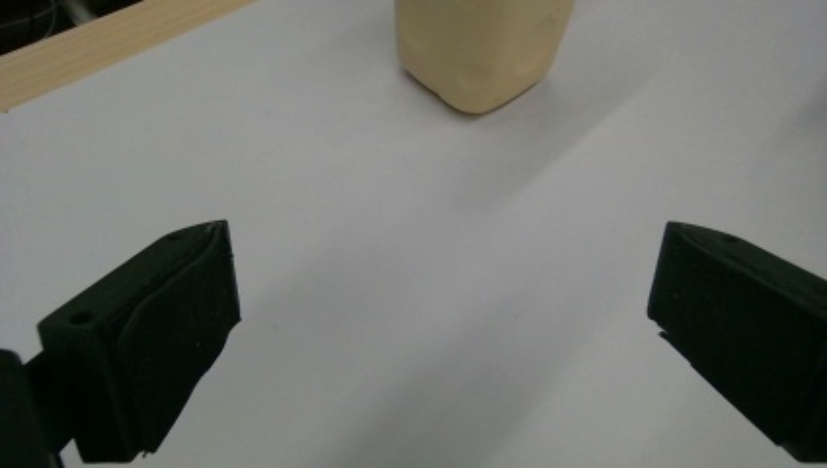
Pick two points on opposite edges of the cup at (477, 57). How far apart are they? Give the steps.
Real size ≈ 9.4 cm
Edge pixels: (398, 57), (552, 57)
Size in pixels = 552 - 398 = 154 px
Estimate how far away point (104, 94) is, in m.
0.268
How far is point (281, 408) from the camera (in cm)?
17.5
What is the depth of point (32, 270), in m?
0.205
